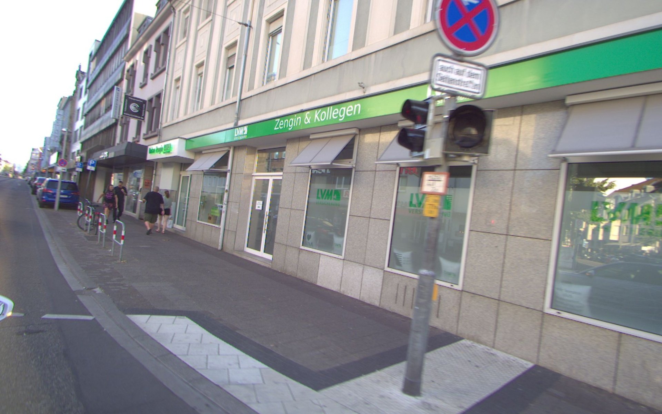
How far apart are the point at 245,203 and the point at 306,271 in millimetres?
3806

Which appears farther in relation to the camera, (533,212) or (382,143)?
(382,143)

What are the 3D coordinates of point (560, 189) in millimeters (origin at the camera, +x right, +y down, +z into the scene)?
(2833, -323, 4232)

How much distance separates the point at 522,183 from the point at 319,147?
13.7 ft

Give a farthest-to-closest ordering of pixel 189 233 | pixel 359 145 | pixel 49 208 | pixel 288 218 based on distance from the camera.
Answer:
pixel 49 208
pixel 189 233
pixel 288 218
pixel 359 145

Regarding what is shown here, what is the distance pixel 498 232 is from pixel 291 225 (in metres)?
4.87

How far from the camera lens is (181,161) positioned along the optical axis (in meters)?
14.5

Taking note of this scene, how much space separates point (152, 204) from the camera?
42.9 ft

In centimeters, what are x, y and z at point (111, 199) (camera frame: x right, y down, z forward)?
(-1013, -72, 1558)

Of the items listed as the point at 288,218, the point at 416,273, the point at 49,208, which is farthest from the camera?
the point at 49,208

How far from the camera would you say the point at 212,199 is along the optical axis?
516 inches

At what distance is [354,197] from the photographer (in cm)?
684

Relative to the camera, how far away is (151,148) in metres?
15.9

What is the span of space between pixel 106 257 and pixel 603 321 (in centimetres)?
932

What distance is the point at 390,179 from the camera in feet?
20.4

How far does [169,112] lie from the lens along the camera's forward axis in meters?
16.9

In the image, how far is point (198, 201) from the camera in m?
12.9

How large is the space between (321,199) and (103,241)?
729cm

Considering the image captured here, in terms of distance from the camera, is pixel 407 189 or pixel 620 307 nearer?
pixel 620 307

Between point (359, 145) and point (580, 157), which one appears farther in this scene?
point (359, 145)

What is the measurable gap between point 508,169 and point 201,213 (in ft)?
36.1

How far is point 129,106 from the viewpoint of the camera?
1961 cm

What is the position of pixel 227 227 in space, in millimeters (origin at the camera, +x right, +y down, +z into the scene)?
(-3365, 358, 10869)
